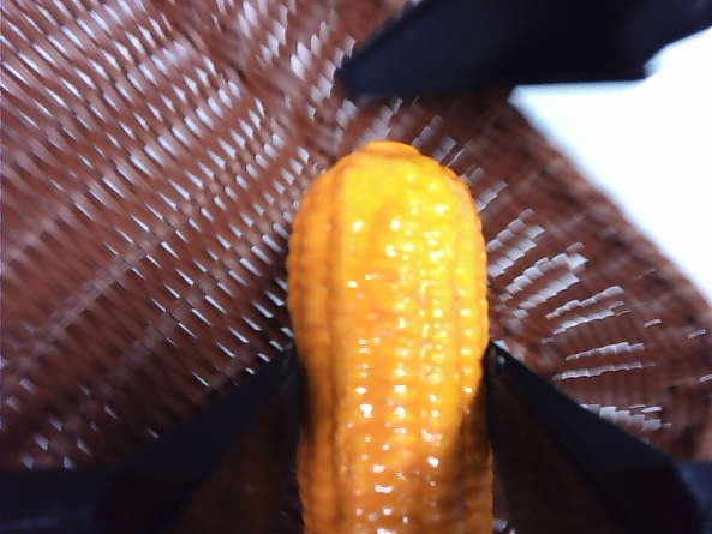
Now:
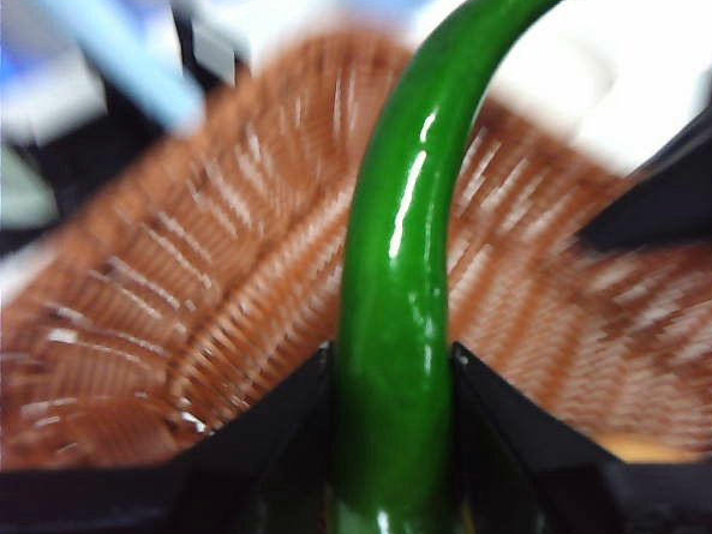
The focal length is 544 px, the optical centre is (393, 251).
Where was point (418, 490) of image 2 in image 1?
moved
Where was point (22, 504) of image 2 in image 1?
on the gripper
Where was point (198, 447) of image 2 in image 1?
on the gripper
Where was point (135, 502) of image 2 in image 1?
on the gripper
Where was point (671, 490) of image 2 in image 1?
on the gripper
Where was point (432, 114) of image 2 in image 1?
out of view
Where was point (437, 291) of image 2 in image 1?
moved
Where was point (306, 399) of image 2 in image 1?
on the gripper
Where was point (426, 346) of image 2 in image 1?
moved
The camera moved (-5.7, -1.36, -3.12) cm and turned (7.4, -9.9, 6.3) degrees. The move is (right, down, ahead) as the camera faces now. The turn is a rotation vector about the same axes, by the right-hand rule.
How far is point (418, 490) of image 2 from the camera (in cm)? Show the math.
In image 1: it moved, so can't triangulate
Depth ≈ 10.6 cm
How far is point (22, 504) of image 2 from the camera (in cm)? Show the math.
In image 1: it moves with the camera, so can't triangulate
Depth ≈ 5.3 cm
